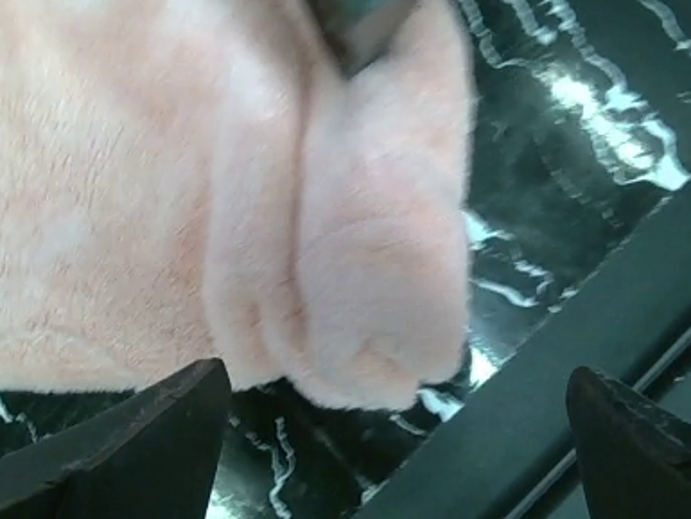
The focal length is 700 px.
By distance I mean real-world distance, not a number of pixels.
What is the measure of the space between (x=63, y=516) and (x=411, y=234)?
0.374 ft

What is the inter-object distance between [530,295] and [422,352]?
5.0cm

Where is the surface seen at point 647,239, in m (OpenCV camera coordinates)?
(0.098, -0.007, 0.221)

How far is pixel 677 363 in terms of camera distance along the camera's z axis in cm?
21.8

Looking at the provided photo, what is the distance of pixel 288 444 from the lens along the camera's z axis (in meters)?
0.214

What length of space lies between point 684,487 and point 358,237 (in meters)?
0.108

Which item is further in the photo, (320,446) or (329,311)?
(320,446)

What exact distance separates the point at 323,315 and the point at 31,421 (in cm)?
9.9

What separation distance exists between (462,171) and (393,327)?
0.045 metres

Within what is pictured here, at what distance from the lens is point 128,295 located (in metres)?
0.203

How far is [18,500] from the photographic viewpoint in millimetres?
78

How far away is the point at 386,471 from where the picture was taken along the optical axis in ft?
0.701

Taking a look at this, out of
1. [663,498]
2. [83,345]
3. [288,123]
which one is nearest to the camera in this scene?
[663,498]

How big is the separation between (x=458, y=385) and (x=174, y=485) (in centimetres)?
11.7

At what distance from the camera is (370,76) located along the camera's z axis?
0.566 ft

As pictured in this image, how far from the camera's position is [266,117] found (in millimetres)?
185

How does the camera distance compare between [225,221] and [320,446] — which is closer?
[225,221]

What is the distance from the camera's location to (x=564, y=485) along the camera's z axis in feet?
0.702

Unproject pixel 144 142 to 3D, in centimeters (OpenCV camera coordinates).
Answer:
(-5.4, -3.1, 19.7)

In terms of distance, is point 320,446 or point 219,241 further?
point 320,446

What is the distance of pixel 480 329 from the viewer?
217 mm

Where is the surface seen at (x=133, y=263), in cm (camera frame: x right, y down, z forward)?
(-5.9, 0.1, 20.1)

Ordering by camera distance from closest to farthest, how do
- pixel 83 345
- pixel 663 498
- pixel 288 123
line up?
pixel 663 498 → pixel 288 123 → pixel 83 345
